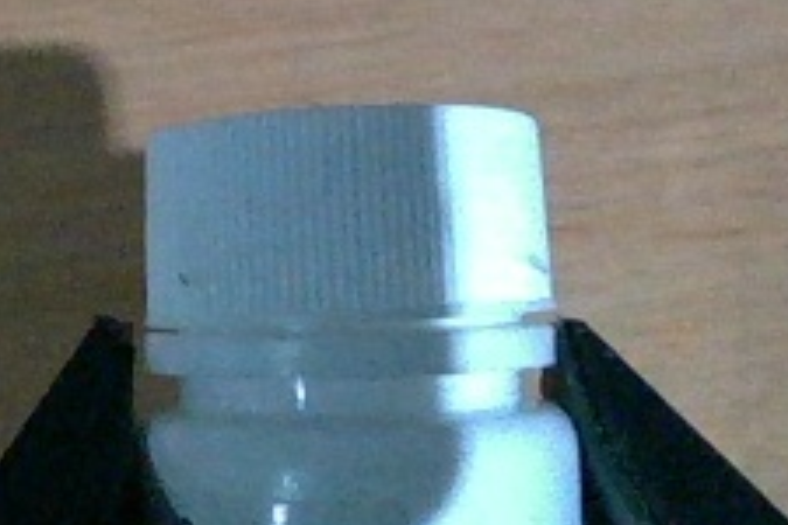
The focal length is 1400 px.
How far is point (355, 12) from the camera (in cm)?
24.7
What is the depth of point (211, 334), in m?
0.09
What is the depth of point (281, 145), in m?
0.09
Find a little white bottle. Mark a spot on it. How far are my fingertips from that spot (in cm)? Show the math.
Where the fingertips would meet: at (331, 378), depth ≈ 10.0 cm
Little white bottle: at (365, 470), depth ≈ 7.9 cm
Ahead = object depth - fingertip depth = 7.9 - 10.0 = -2.1 cm
Right of the fingertips ≈ 0.0 cm
Down from the fingertips ≈ 0.1 cm
Distance = √(ahead² + right² + down²) = √((-2.1)² + 0.0² + 0.1²) = 2.1 cm
